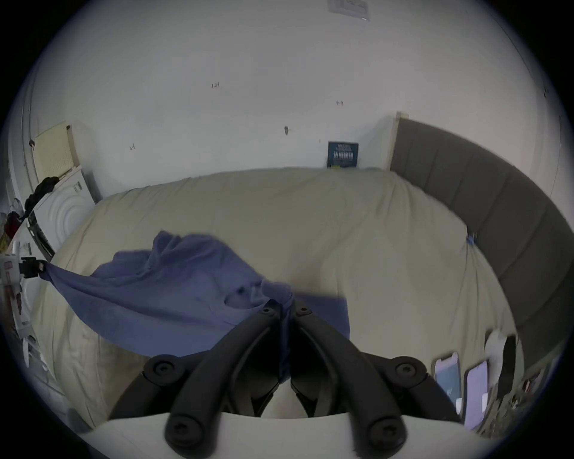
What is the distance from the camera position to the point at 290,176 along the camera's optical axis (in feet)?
2.31

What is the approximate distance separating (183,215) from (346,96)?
36.32 inches

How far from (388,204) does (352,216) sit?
16.3 cm

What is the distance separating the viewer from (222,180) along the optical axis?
2.382 feet

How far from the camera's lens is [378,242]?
37.4 centimetres

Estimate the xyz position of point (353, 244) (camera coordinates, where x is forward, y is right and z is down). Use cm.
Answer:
(37.6, 15.4, 3.5)

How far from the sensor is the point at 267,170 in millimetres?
800

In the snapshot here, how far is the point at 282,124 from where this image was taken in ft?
2.49

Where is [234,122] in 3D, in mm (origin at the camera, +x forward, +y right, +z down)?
(730, -271, -551)

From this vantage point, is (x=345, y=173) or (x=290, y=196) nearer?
(x=290, y=196)

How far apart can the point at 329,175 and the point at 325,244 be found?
17.08 inches

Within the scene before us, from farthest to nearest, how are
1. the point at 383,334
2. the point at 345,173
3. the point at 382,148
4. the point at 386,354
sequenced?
1. the point at 382,148
2. the point at 345,173
3. the point at 383,334
4. the point at 386,354

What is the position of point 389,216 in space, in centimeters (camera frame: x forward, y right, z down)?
(44.7, 30.7, -3.9)

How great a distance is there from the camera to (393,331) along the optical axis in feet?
0.71

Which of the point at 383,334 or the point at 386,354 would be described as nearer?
the point at 386,354

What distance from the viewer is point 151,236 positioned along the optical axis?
1.403ft

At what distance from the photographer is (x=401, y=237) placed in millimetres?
379

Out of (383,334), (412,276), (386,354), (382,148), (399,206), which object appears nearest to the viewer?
(386,354)

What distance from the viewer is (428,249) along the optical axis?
33.7 cm

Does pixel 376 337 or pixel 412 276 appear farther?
pixel 412 276

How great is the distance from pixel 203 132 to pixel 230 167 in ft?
0.83

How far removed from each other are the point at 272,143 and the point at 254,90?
0.31 m

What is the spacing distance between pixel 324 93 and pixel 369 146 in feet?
1.29
